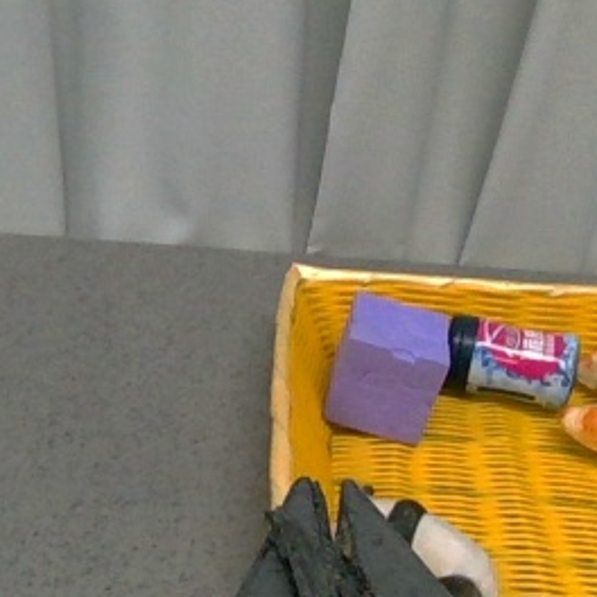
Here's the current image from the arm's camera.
**From this vantage point, how far off is the purple block at pixel (x=394, y=360)? [millimeters] Reply in plain English.**
In camera coordinates, the purple block at pixel (x=394, y=360) has a depth of 506 mm.

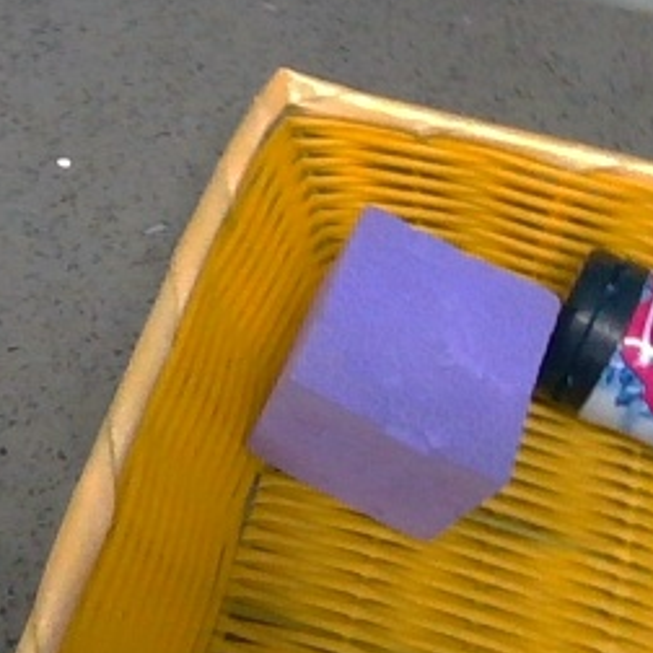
**From this vantage point, how far off is the basket at pixel (x=239, y=630)? [millimeters] Reply in plain English.**
In camera coordinates, the basket at pixel (x=239, y=630) has a depth of 284 mm.

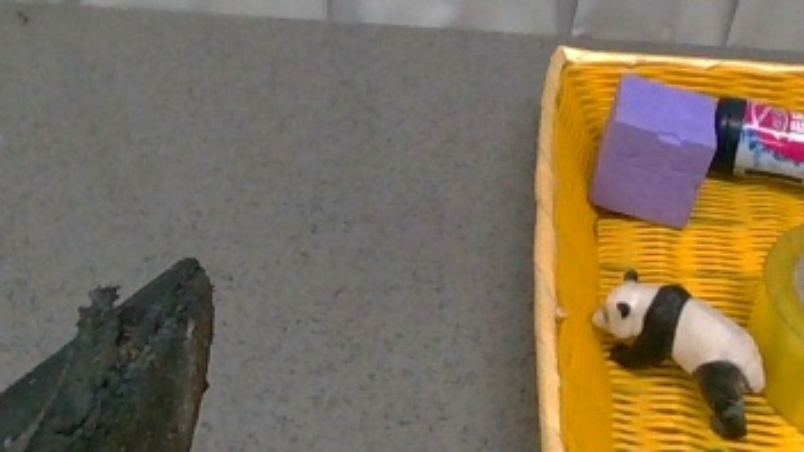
**From this vantage point, how far off is the purple block at pixel (x=656, y=147)? [millimeters] Reply in plain English.**
In camera coordinates, the purple block at pixel (x=656, y=147) has a depth of 509 mm.

